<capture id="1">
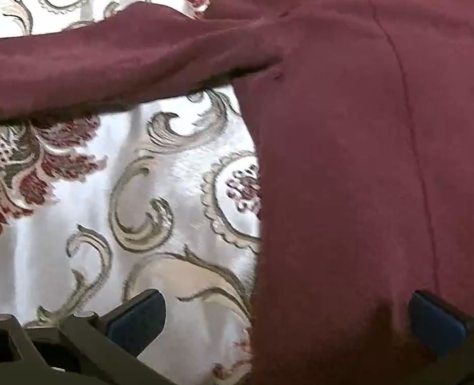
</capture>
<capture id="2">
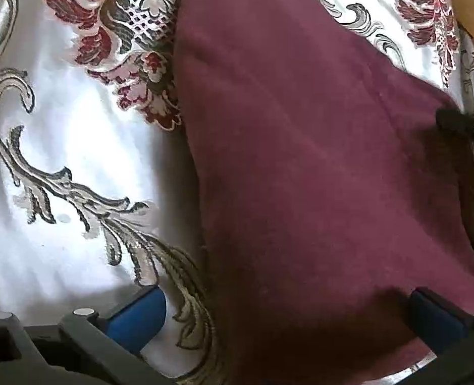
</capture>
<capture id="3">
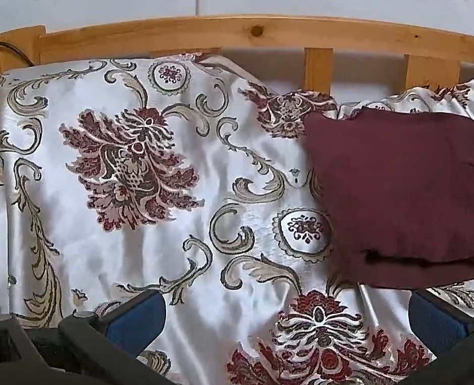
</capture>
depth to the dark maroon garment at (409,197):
32.2cm
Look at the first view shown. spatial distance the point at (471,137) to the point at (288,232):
15.3cm
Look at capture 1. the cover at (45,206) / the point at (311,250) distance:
16.7cm
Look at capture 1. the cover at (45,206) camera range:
22.2cm
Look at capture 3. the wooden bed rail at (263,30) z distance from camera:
56.8cm
